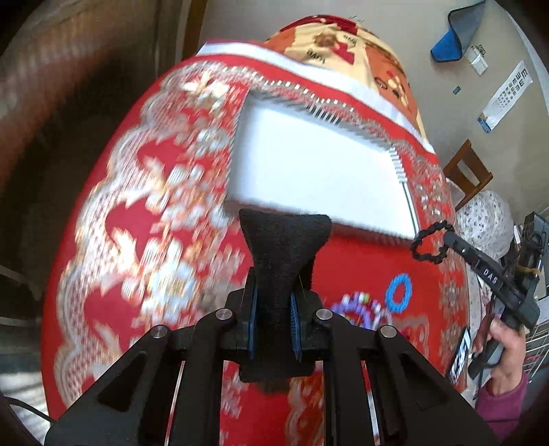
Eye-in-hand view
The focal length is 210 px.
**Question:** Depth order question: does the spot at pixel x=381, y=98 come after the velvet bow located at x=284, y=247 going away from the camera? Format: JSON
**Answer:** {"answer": true}

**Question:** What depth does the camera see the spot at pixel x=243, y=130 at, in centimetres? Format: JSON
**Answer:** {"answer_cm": 29.7}

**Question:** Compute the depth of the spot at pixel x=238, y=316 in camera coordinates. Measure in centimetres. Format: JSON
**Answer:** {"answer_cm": 8.0}

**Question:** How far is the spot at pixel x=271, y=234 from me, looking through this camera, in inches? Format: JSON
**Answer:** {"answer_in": 4.9}

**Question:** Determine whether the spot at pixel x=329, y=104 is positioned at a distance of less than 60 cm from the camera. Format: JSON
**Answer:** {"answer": true}

